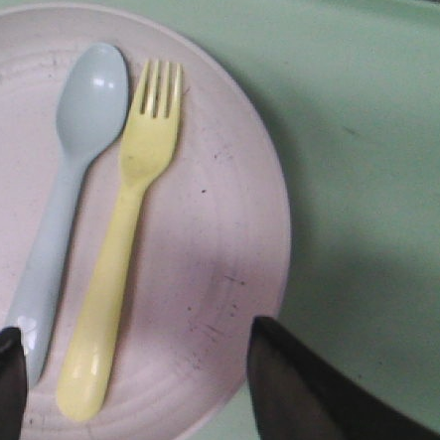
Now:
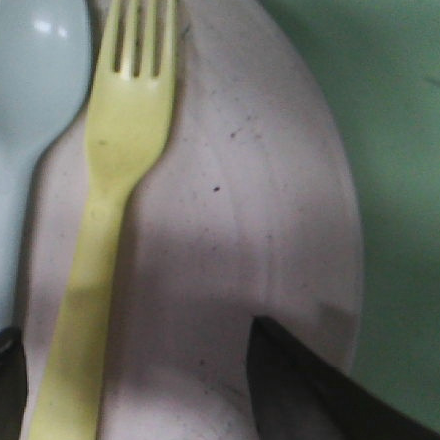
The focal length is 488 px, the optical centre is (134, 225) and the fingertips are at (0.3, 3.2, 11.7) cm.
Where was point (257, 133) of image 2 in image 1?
[230, 155]
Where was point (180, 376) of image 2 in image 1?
[173, 318]
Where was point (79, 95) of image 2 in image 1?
[118, 127]
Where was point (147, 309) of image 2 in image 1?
[153, 269]
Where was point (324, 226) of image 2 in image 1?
[270, 217]
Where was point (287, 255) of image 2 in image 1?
[247, 237]
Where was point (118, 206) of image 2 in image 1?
[138, 197]
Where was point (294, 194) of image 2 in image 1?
[253, 194]
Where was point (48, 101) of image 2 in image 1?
[98, 129]
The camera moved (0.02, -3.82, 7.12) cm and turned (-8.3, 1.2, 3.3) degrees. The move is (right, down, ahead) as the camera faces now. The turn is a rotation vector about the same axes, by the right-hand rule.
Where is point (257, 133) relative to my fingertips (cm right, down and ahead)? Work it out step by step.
Match in image 1: (230, 155)
Lens distortion: small
Without the rotation = (230, 155) rotated by (8.3, -1.2, -3.3) degrees = (216, 76)
Shift in y = 76 - 133 = -57 px
Pixels from centre = 76 - 225 = -149 px
Depth = (focal length × move down - pixels from centre × move ahead) / shift = (488 × (-3.82) - (-149) × 7.12) / (-57) = (-1864.16 - (-1060.88)) / (-57) = -803.28 / (-57) = 14.1 cm
Right of the camera = (x - centre x) × depth / focal length = (257 - 134) × 14.1 / 488 = 3.6 cm
Down from the camera = (y - centre y) × depth / focal length = (133 - 225) × 14.1 / 488 = -2.7 cm
Offset = (right, down, depth) - fingertips = (3.6, -2.7, 14.1) - (0.3, 3.2, 11.7) = (3.3, -5.9, 2.4) cm
Is that point where the fingertips would close? no
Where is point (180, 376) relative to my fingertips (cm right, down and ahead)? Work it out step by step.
Match in image 1: (173, 318)
Lens distortion: small
Without the rotation = (173, 318) rotated by (8.3, -1.2, -3.3) degrees = (165, 244)
Shift in y = 244 - 376 = -132 px
Pixels from centre = 244 - 225 = 19 px
Depth = (focal length × move down - pixels from centre × move ahead) / shift = (488 × (-3.82) - 19 × 7.12) / (-132) = (-1864.16 - 135.28) / (-132) = -1999.44 / (-132) = 15.1 cm
Right of the camera = (x - centre x) × depth / focal length = (180 - 134) × 15.1 / 488 = 1.4 cm
Down from the camera = (y - centre y) × depth / focal length = (376 - 225) × 15.1 / 488 = 4.7 cm
Offset = (right, down, depth) - fingertips = (1.4, 4.7, 15.1) - (0.3, 3.2, 11.7) = (1.1, 1.5, 3.4) cm
Is that point where the fingertips would close? no
